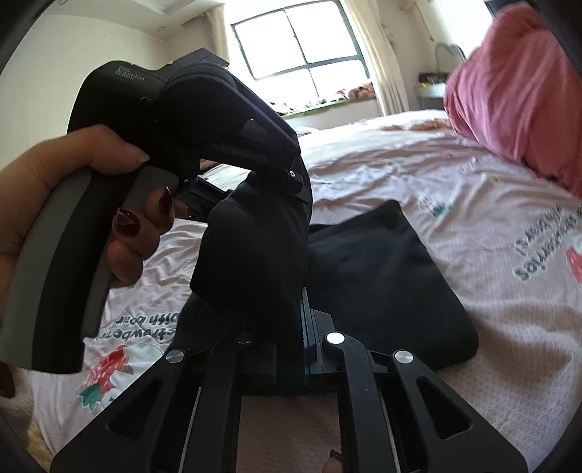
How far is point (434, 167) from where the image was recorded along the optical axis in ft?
1.214

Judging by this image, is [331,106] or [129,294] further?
[331,106]

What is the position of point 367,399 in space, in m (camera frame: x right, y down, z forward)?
(0.021, 0.043, 0.046)

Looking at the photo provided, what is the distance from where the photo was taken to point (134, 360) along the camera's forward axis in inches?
7.50

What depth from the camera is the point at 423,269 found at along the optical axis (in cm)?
16.9

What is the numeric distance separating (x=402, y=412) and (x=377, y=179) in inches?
16.33

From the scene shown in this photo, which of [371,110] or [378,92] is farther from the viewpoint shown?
[371,110]

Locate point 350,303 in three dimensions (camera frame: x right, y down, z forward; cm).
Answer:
(5.1, 5.4, 17.7)

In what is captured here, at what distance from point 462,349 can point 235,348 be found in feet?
0.445

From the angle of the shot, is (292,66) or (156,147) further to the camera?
(292,66)

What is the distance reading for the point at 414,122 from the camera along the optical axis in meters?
0.856

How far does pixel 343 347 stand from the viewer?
0.071m

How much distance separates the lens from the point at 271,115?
4.12 inches

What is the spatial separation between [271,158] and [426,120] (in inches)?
37.44

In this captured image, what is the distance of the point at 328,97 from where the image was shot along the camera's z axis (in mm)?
2481

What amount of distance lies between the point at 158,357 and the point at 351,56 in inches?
149.55

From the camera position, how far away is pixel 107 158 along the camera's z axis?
0.216 feet
